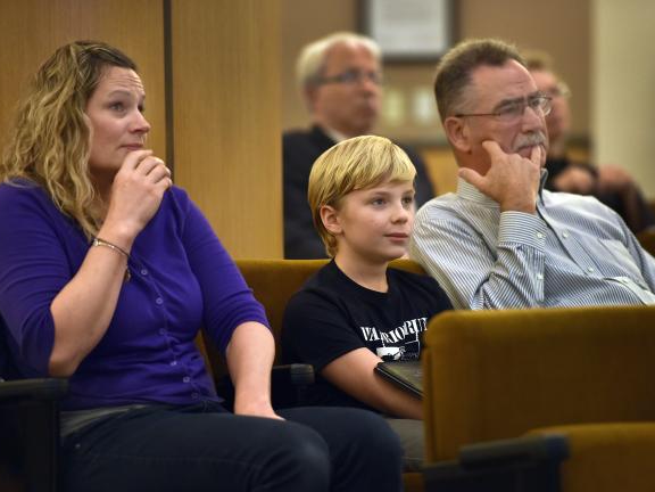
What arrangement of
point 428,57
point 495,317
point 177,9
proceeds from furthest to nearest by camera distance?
point 428,57 → point 177,9 → point 495,317

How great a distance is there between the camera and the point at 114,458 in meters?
4.09

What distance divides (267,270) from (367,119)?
431 centimetres

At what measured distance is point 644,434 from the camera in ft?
12.5

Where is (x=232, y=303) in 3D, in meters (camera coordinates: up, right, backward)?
(-0.11, -0.19, -4.76)

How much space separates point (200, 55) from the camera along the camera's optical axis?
5.89m

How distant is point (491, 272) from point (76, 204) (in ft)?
4.40

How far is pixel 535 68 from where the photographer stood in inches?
411

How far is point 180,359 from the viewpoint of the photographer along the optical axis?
4.56m

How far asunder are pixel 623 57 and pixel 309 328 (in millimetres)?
10680

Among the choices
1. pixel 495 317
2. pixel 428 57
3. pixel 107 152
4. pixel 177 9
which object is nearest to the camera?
pixel 495 317

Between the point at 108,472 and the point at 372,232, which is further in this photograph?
the point at 372,232

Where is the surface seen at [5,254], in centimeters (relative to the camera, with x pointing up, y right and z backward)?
(-2, -57, -429)

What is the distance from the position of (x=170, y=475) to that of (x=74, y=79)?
3.24 feet

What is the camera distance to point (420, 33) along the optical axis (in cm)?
1550

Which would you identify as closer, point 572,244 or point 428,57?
point 572,244

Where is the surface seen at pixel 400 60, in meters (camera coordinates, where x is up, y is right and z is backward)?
(1.19, 0.47, -15.56)

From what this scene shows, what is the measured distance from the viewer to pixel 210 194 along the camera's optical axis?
5.96 metres

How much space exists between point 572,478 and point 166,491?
0.70 metres

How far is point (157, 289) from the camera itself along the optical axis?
4.55m

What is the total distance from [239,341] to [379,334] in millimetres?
430

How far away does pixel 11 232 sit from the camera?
4.33 m

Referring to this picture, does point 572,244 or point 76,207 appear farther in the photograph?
point 572,244
